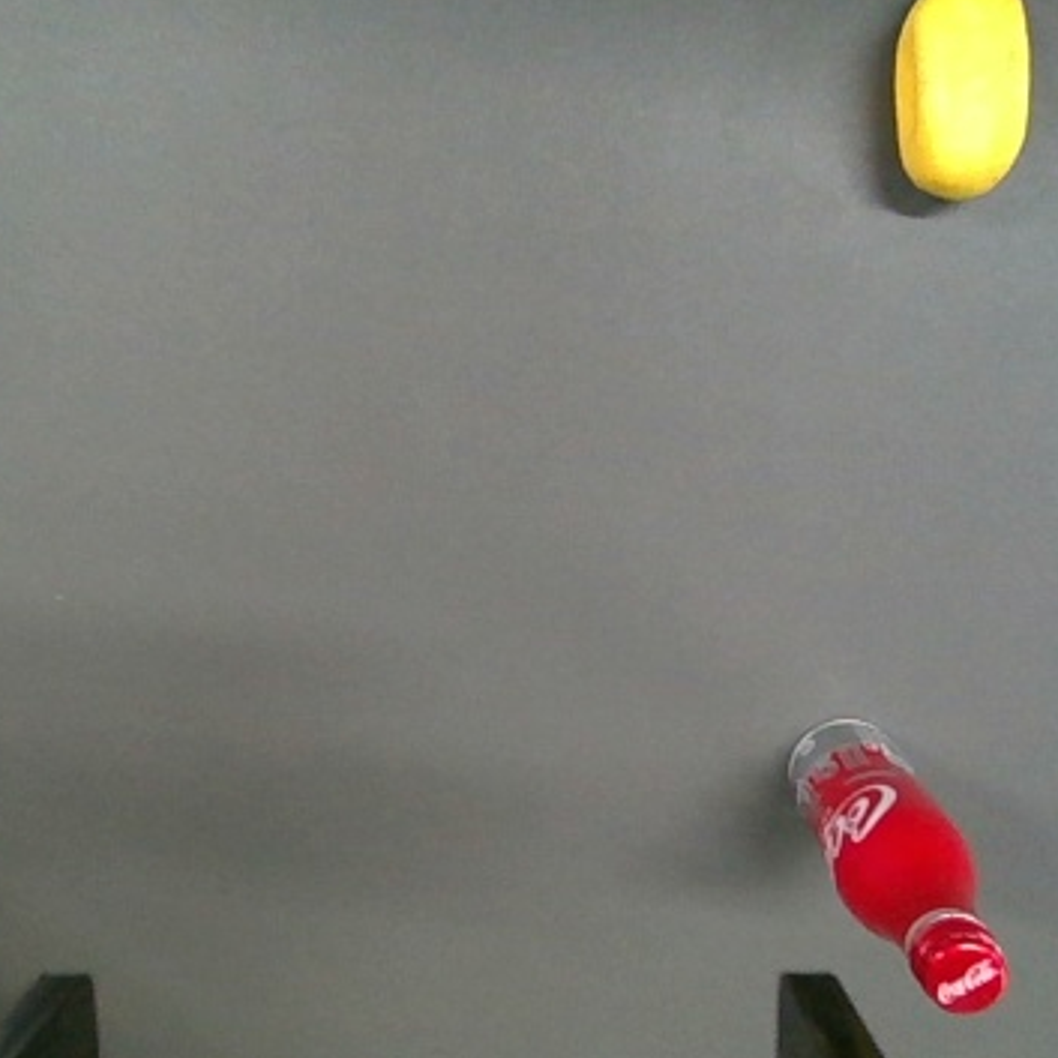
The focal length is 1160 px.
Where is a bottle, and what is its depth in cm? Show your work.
Position in the image: (897, 855)
Opposite edges: (844, 895), (962, 836)
Size in the image = sqrt((962 - 844)^2 + (895 - 836)^2) = 132 px
Real size ≈ 4.8 cm
Distance from the camera = focal length * real size / size in the image = 1160 * 4.8 / 132 = 42.2 cm
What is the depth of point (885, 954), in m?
0.562
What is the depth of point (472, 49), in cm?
48.2
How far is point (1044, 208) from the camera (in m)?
0.483
